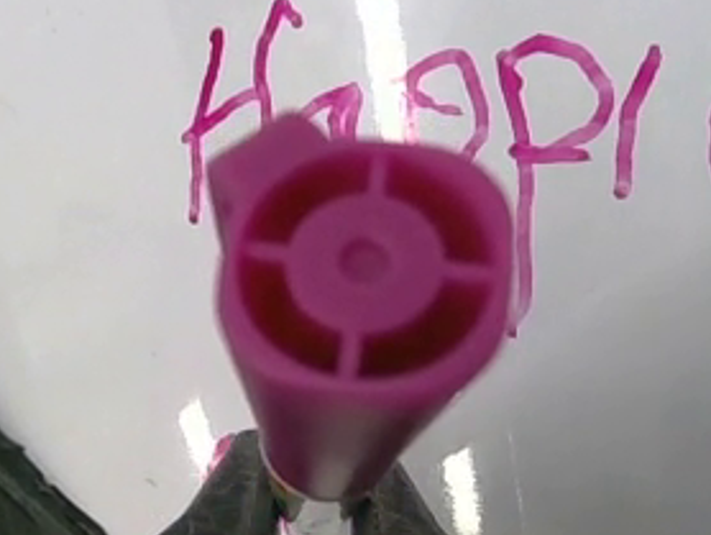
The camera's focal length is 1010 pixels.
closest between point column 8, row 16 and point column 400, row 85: Point column 400, row 85.
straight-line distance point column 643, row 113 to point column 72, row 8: 0.122 m.
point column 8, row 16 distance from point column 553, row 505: 0.156 m.
